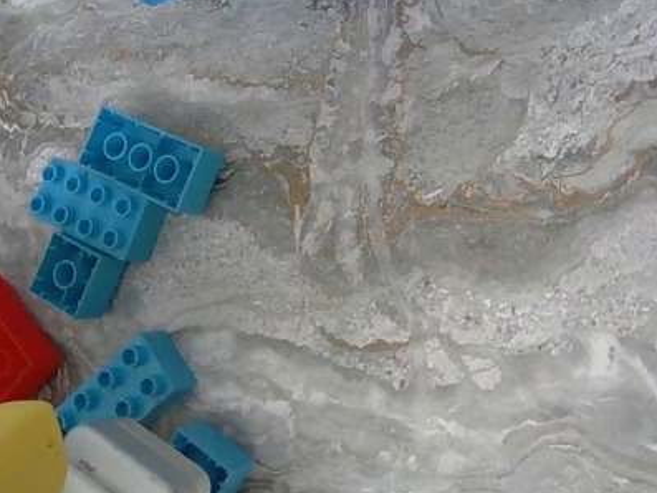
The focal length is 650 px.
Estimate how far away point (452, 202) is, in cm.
27.6
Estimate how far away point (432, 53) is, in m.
0.289
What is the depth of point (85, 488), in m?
0.173
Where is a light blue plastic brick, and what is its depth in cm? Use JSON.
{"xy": [146, 378], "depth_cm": 28.1}
